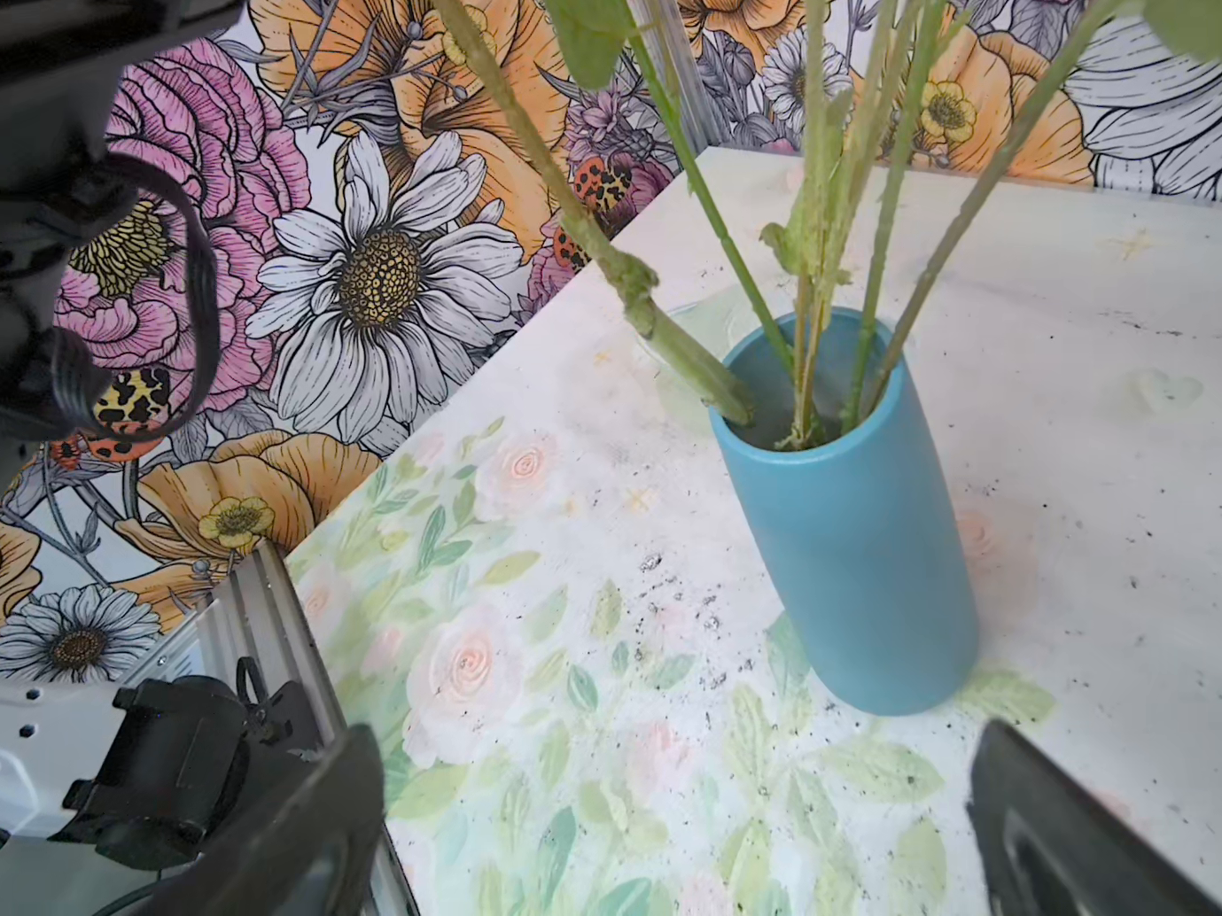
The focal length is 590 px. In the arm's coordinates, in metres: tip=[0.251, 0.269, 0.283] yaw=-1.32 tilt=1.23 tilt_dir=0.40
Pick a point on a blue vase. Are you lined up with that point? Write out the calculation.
Blue vase: pixel (848, 504)
Where the gripper would land, going straight down: (886, 910)
Gap right in the image ~ 0.031 m (as if seen from straight overhead; perspective puts the point's pixel left of the landing spot)
Gap up in the image ~ 0.090 m
Image right, in the arm's axes = (cos(yaw), sin(yaw)) = (cos(-1.32), sin(-1.32)) = (0.248, -0.969)
Image up, in the arm's axes = (-sin(yaw), cos(yaw)) = (0.969, 0.248)
Move = gap right * image right + gap up * image up = 0.031 * (0.248, -0.969) + 0.090 * (0.969, 0.248) = (0.095, -0.008) m
Target = tip + move = (0.251, 0.269) + (0.095, -0.008) = (0.346, 0.261) m
Distance to move = sqrt(0.095**2 + (-0.008)**2) = 0.095 m
Lined up (within 0.02 m)? 0.095 >= 0.02, so no
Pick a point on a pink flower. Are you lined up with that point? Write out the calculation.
Pink flower: pixel (464, 674)
Where the gripper would land, going straight down: (886, 910)
Gap right in the image ~ -0.283 m
Gap up in the image ~ 0.145 m
Image right, in the arm's axes = (cos(yaw), sin(yaw)) = (cos(-1.32), sin(-1.32)) = (0.248, -0.969)
Image up, in the arm's axes = (-sin(yaw), cos(yaw)) = (0.969, 0.248)
Move = gap right * image right + gap up * image up = -0.283 * (0.248, -0.969) + 0.145 * (0.969, 0.248) = (0.070, 0.310) m
Target = tip + move = (0.251, 0.269) + (0.070, 0.310) = (0.321, 0.579) m
Distance to move = sqrt(0.070**2 + 0.310**2) = 0.318 m
Lined up (within 0.02 m)? 0.318 >= 0.02, so no
